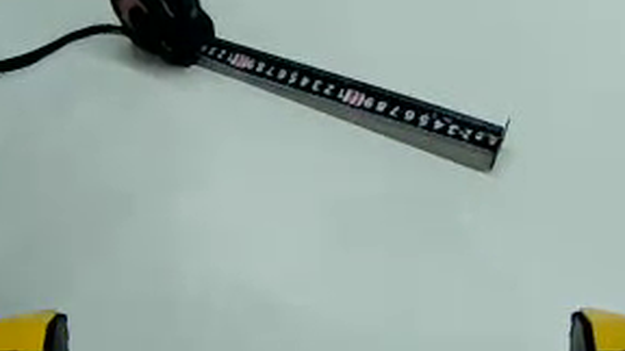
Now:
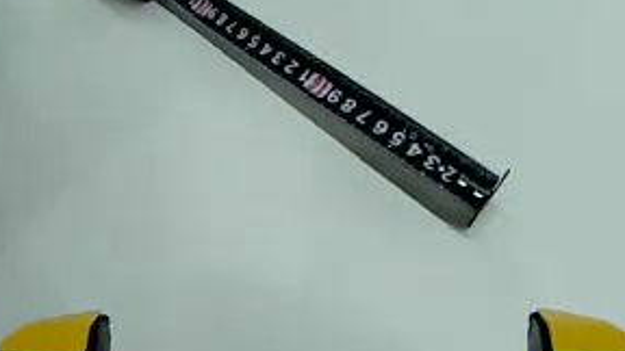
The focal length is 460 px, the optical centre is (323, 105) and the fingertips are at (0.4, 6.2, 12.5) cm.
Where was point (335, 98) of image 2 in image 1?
[369, 103]
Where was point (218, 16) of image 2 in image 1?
[256, 65]
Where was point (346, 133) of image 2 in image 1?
[383, 125]
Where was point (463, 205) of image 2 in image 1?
[484, 153]
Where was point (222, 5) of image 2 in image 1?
[257, 56]
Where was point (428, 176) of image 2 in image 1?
[453, 139]
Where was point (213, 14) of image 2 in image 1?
[252, 64]
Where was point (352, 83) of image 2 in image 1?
[379, 89]
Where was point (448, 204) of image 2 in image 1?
[471, 155]
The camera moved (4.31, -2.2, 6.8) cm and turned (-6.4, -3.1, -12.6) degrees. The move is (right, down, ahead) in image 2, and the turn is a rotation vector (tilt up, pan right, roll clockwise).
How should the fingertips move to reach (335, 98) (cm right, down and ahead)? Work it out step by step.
Match in image 1: (369, 103)
Lens distortion: small
With the camera's turn undone = (369, 103) rotated by (6.4, 3.1, 12.6) degrees = (399, 65)
Shift in x = 399 - 335 = 64 px
Pixels from centre = 399 - 323 = 76 px
Depth = (focal length · move right - pixels from centre · move ahead) / shift = (460 · 4.31 - 76 · 6.8) / 64 = (1982.6 - 516.8) / 64 = 1465.8 / 64 = 22.9 cm
Right of the camera = (x - centre x) · depth / focal length = (335 - 323) · 22.9 / 460 = 0.6 cm
Down from the camera = (y - centre y) · depth / focal length = (98 - 105) · 22.9 / 460 = -0.3 cm
From the fingertips = (right, down, depth) - fingertips = (0.6, -0.3, 22.9) - (0.4, 6.2, 12.5) = (0.2, -6.5, 10.4) cm
Between the fingers? no
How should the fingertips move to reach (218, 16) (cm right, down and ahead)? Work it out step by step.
Match in image 1: (256, 65)
Lens distortion: small
With the camera's turn undone = (256, 65) rotated by (6.4, 3.1, 12.6) degrees = (296, 2)
Shift in x = 296 - 218 = 78 px
Pixels from centre = 296 - 323 = -27 px
Depth = (focal length · move right - pixels from centre · move ahead) / shift = (460 · 4.31 - (-27) · 6.8) / 78 = (1982.6 - (-183.6)) / 78 = 2166.2 / 78 = 27.8 cm
Right of the camera ≈ -6.5 cm
Down from the camera ≈ -5.5 cm
From the fingertips = (right, down, depth) - fingertips = (-6.5, -5.5, 27.8) - (0.4, 6.2, 12.5) = (-6.9, -11.7, 15.3) cm
Between the fingers? no
